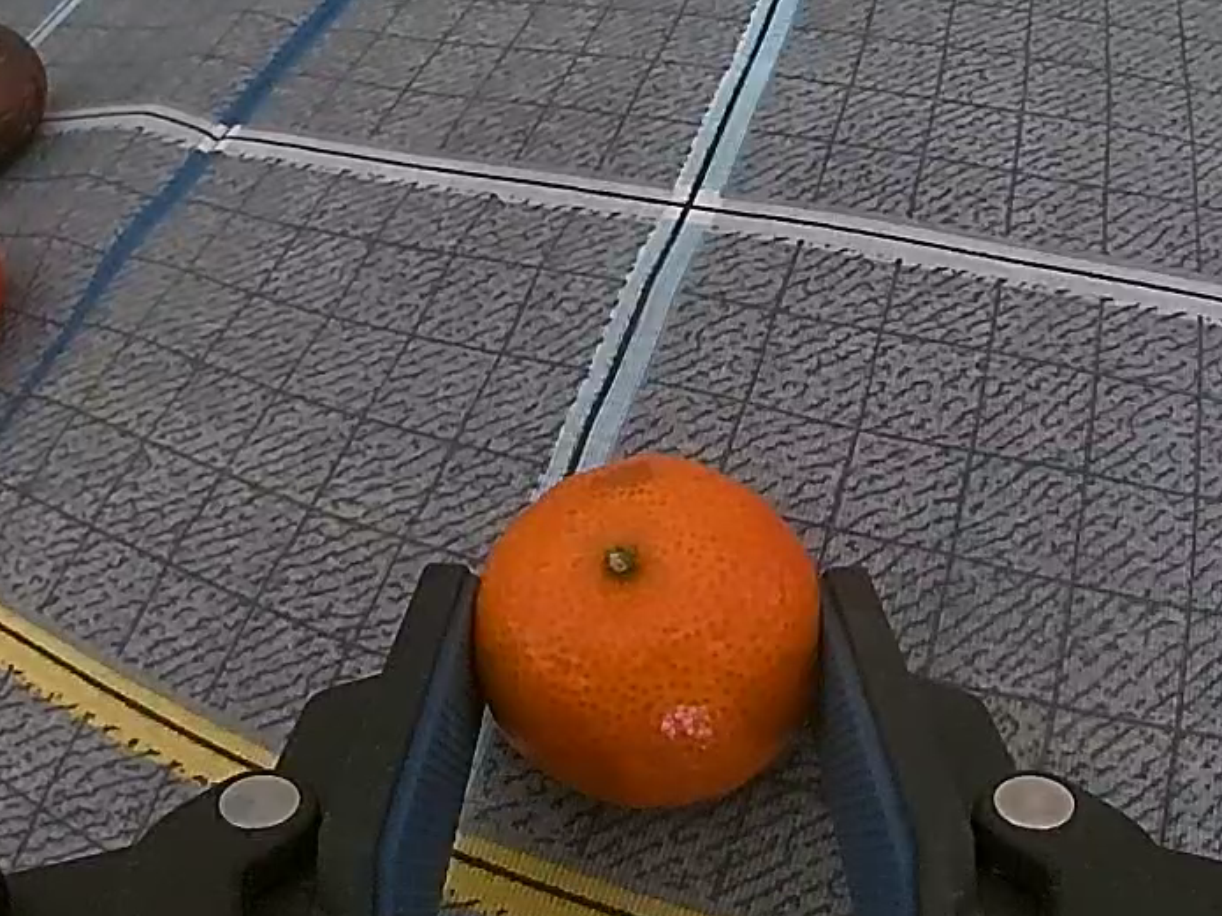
The mandarin @ (644, 628) is approximately 3.6 cm in width.
The plaid cloth @ (987, 111) and the mandarin @ (644, 628) differ in depth, and the closer of them is the mandarin.
distance from the mandarin @ (644, 628) to the plaid cloth @ (987, 111) is roughly 12.7 cm
